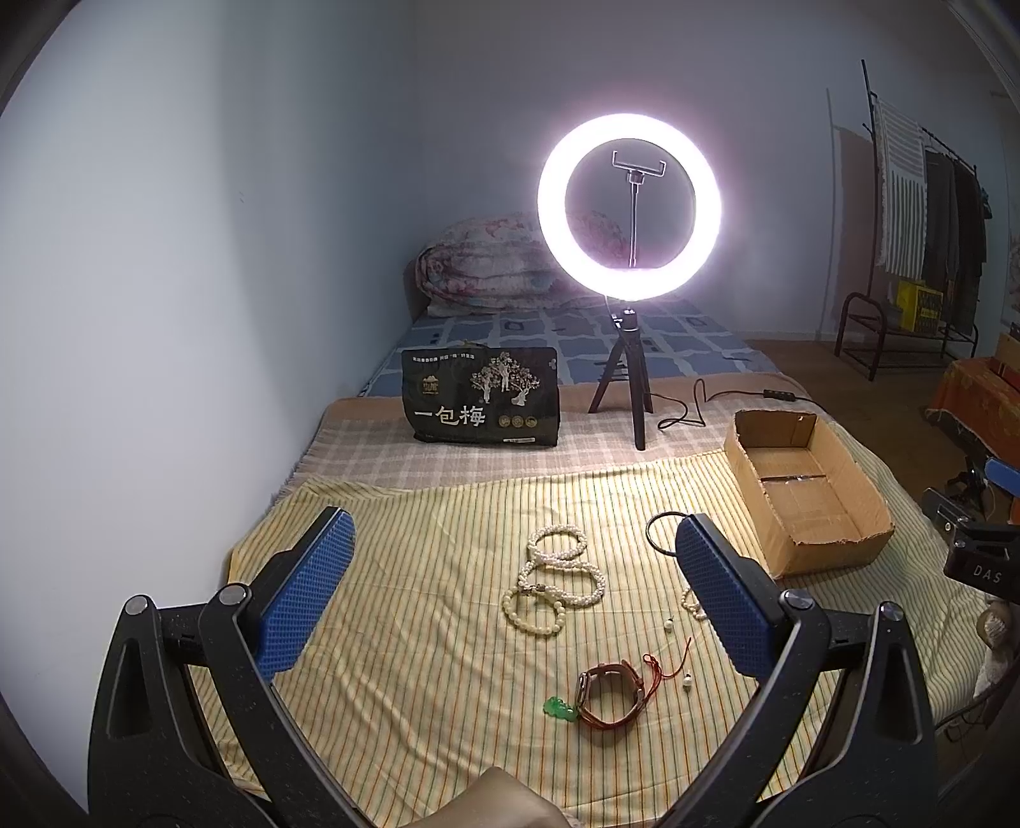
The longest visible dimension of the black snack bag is 238 millimeters.
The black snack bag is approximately 146 millimeters in width.
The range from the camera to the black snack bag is 577 millimeters.
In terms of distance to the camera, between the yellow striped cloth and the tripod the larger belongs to the tripod.
